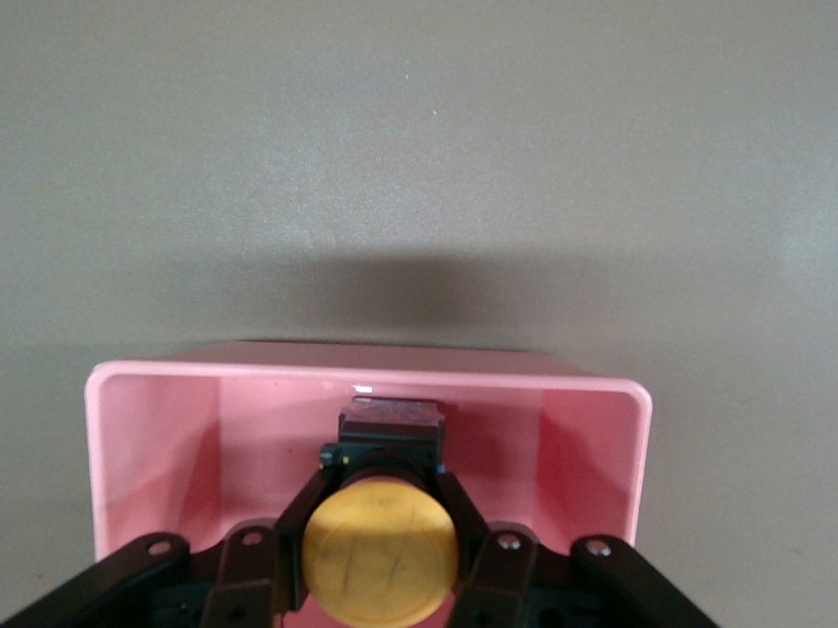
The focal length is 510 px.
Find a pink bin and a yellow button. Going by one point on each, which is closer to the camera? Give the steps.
Pink bin: pixel (204, 437), depth ≈ 18.4 cm
Yellow button: pixel (380, 542), depth ≈ 12.2 cm
Depths: 12.2 < 18.4
Closer: yellow button
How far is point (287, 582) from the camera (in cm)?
12.1
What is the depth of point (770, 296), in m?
0.207
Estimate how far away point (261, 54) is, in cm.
18.7
